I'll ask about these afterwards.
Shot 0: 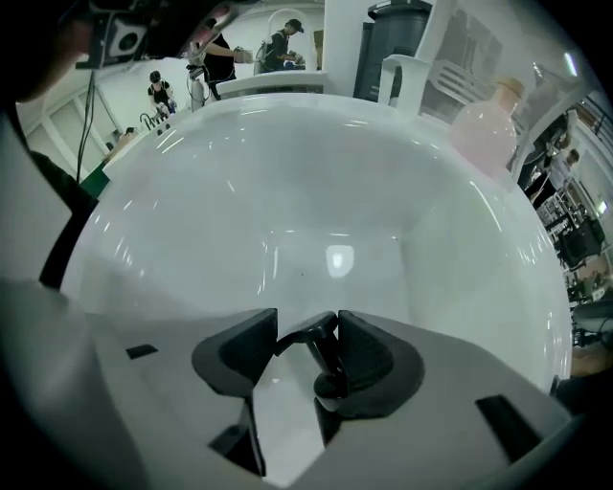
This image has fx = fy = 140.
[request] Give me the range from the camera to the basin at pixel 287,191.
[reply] 15.5 cm
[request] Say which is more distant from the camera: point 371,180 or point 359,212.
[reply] point 359,212
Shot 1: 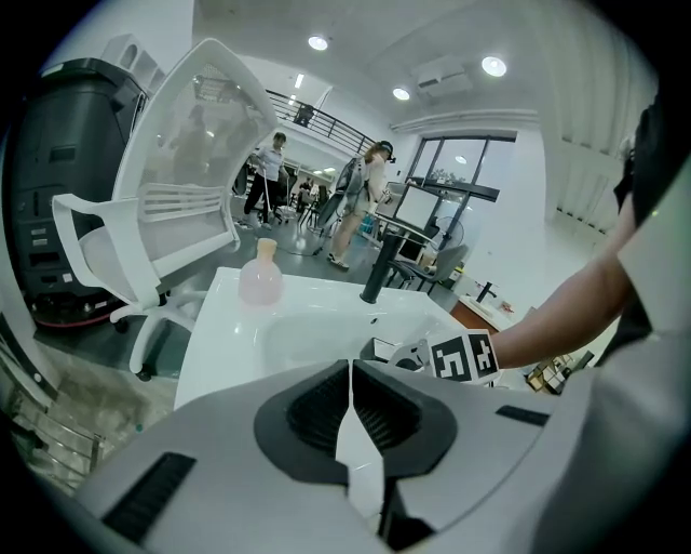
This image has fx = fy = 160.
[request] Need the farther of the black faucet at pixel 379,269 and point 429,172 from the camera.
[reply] point 429,172
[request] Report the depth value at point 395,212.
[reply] 173.0 cm
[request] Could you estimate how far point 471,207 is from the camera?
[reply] 343.9 cm
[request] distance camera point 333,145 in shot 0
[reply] 12.5 cm
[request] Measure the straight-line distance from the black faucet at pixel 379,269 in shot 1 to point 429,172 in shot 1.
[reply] 592.6 cm
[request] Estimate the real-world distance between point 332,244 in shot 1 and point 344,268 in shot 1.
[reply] 33.9 cm
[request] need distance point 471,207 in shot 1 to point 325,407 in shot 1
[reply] 501.8 cm
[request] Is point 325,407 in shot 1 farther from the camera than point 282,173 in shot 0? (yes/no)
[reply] no
